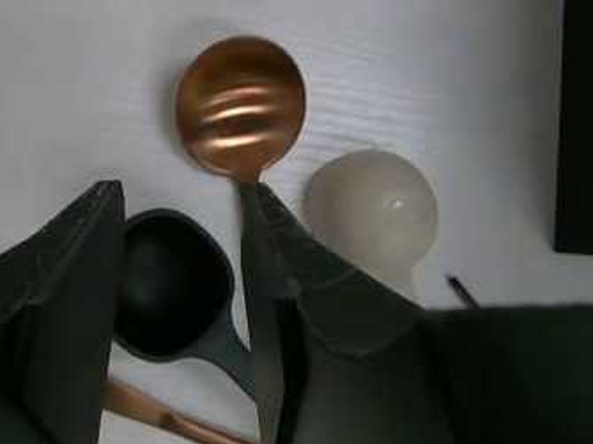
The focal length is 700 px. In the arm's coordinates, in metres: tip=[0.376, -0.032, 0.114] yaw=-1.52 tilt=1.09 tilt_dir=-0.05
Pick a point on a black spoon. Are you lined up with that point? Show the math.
Black spoon: pixel (176, 289)
Going straight down, the gripper lands at: (137, 215)
Offset right in the image ≈ 0.015 m
Offset up in the image ≈ -0.024 m
Image right, in the arm's axes = (cos(yaw), sin(yaw)) = (cos(-1.52), sin(-1.52)) = (0.051, -0.999)
Image up, in the arm's axes = (-sin(yaw), cos(yaw)) = (0.999, 0.051)
Move = offset right · image right + offset up · image up = 0.015 · (0.051, -0.999) + (-0.024) · (0.999, 0.051) = (-0.023, -0.016) m
Target = tip + move = (0.376, -0.032) + (-0.023, -0.016) = (0.353, -0.048) m
Distance to move = √((-0.023)² + (-0.016)²) = 0.028 m
Lined up (within 0.02 m)? 0.028 ≥ 0.02, so no
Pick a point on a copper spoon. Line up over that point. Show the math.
Copper spoon: pixel (239, 103)
Going straight down, the gripper lands at: (137, 215)
Offset right in the image ≈ 0.035 m
Offset up in the image ≈ 0.038 m
Image right, in the arm's axes = (cos(yaw), sin(yaw)) = (cos(-1.52), sin(-1.52)) = (0.051, -0.999)
Image up, in the arm's axes = (-sin(yaw), cos(yaw)) = (0.999, 0.051)
Move = offset right · image right + offset up · image up = 0.035 · (0.051, -0.999) + 0.038 · (0.999, 0.051) = (0.040, -0.033) m
Target = tip + move = (0.376, -0.032) + (0.040, -0.033) = (0.416, -0.065) m
Distance to move = √(0.040² + (-0.033)²) = 0.052 m
Lined up already (within 0.02 m)? 0.052 ≥ 0.02, so no
